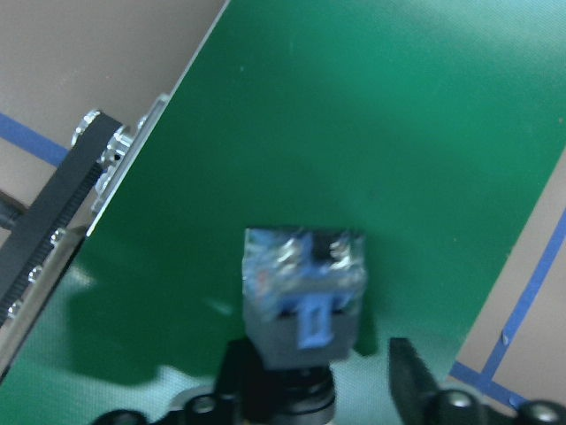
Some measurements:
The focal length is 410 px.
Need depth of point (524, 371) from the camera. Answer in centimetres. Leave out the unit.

27.0

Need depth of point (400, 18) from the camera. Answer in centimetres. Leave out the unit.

15.9

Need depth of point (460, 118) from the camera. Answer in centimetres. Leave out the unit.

16.6

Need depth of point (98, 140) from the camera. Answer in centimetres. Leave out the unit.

16.2

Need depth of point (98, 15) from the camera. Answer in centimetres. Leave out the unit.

19.8

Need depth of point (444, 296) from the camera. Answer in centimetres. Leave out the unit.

16.8

